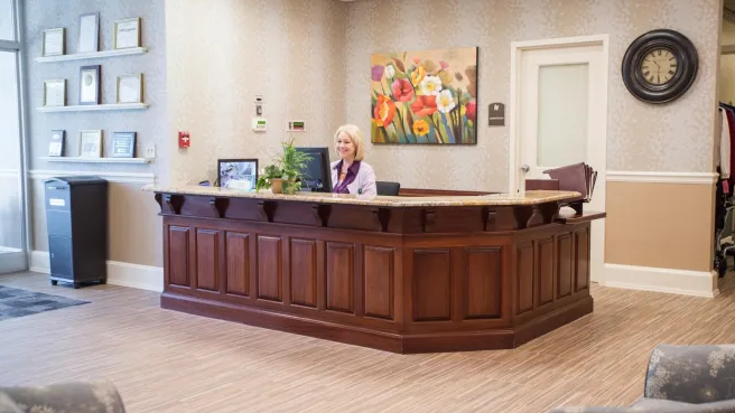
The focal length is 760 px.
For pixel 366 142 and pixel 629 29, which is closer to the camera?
pixel 629 29

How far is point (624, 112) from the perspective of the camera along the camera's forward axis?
6993 mm

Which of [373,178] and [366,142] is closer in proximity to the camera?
[373,178]

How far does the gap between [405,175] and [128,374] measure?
4473 millimetres

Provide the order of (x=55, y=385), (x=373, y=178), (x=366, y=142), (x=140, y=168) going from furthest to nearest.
(x=366, y=142), (x=140, y=168), (x=373, y=178), (x=55, y=385)

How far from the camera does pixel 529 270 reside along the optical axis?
5192 millimetres

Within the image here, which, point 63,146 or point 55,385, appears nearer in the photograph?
point 55,385

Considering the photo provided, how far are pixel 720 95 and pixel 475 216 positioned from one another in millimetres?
5951

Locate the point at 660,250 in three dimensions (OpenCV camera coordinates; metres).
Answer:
(2.64, 0.39, 6.90)

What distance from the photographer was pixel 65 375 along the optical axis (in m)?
4.46

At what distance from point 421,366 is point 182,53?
3660 mm

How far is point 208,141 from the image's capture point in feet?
23.0

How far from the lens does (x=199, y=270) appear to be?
19.9ft

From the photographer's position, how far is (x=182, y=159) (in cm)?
676

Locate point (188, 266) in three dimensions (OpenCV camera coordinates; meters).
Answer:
(-1.43, 0.49, 6.13)

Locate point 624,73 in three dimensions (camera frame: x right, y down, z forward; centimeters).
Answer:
(233, -121, 691)

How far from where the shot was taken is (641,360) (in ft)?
15.6

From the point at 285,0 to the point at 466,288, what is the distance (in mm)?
4058

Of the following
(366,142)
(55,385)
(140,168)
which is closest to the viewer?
(55,385)

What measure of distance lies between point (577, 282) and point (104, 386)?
4.27 meters

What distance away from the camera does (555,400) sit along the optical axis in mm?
4029

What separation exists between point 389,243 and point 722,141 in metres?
4.01

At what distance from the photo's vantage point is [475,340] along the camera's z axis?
16.3 feet
